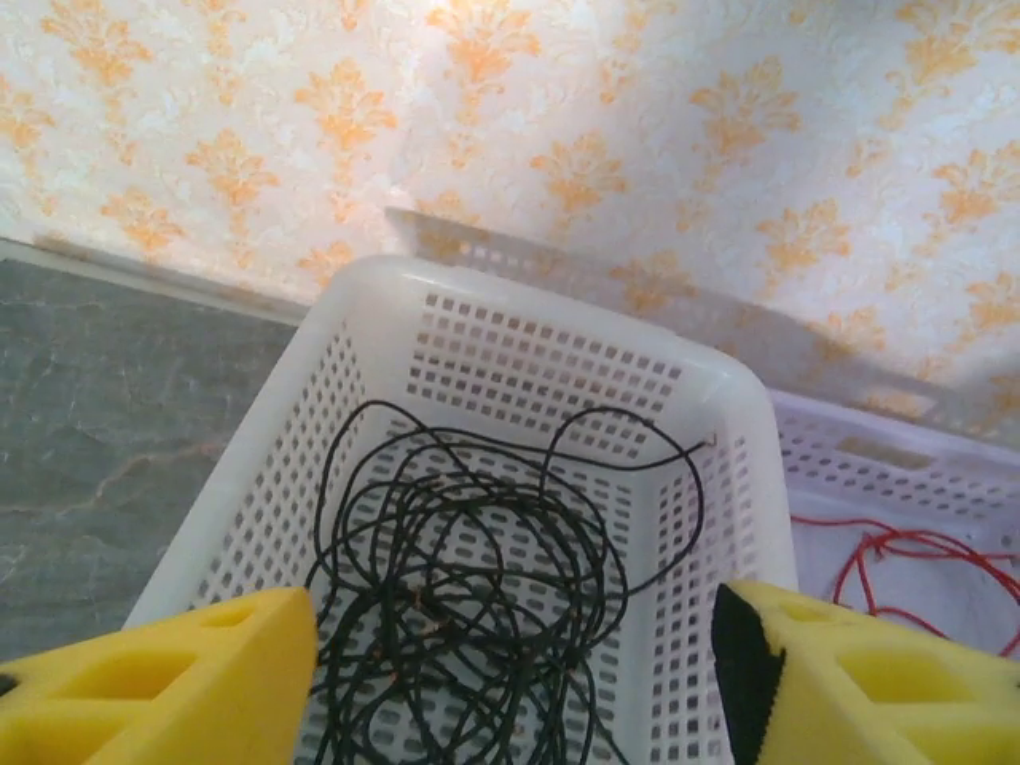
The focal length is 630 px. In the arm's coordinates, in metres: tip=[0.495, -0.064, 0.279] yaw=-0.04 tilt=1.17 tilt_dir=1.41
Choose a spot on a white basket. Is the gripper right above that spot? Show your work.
White basket: pixel (526, 313)
Going straight down, the gripper lands: below the image
Gap right in the image ≈ 0.052 m
Gap up in the image ≈ 0.240 m
Image right, in the arm's axes = (cos(yaw), sin(yaw)) = (cos(-0.04), sin(-0.04)) = (0.999, -0.040)
Image up, in the arm's axes = (-sin(yaw), cos(yaw)) = (0.040, 0.999)
Move = gap right × image right + gap up × image up = 0.052 × (0.999, -0.040) + 0.240 × (0.040, 0.999) = (0.062, 0.238) m
Target = tip + move = (0.495, -0.064) + (0.062, 0.238) = (0.557, 0.174) m
Distance to move = √(0.062² + 0.238²) = 0.246 m
Lined up (within 0.02 m)? 0.246 ≥ 0.02, so no
